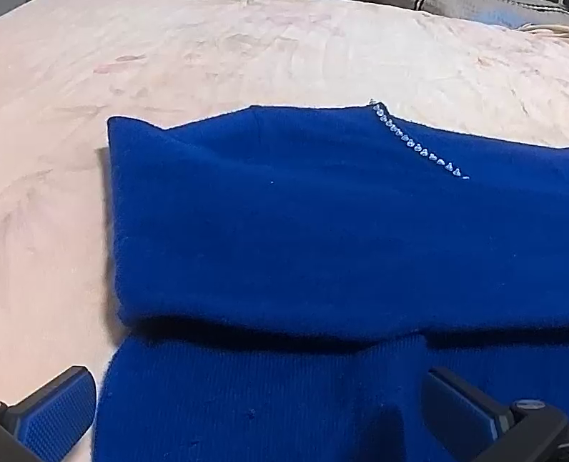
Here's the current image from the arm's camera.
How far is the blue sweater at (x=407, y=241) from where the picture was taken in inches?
Approximately 9.3 inches.

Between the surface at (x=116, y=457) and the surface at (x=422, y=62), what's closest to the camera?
The surface at (x=116, y=457) is the nearer one.

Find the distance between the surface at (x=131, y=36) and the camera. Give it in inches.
Roughly 19.0 inches.

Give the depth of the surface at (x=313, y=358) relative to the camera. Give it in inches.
Maybe 7.3 inches.

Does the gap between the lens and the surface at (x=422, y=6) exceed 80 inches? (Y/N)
N

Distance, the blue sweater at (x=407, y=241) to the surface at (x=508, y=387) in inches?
Around 3.2 inches.

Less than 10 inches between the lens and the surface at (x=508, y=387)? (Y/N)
Y

